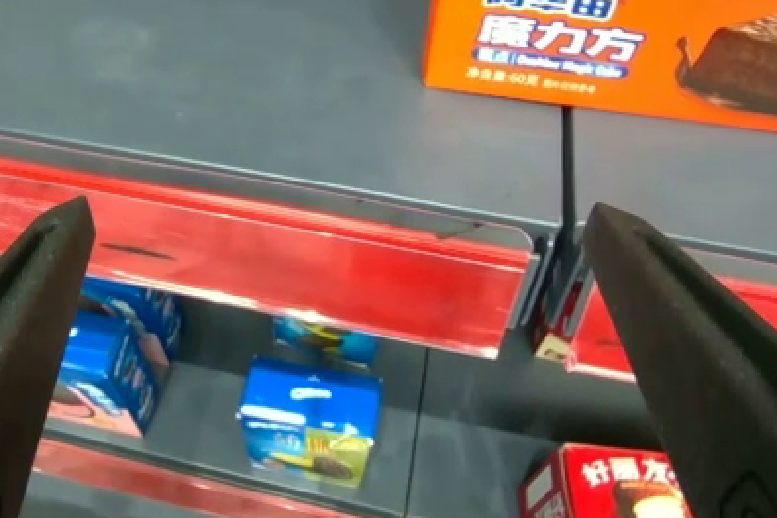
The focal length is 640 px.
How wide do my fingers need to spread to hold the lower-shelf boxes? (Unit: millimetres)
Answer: 106
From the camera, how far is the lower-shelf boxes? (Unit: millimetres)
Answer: 491
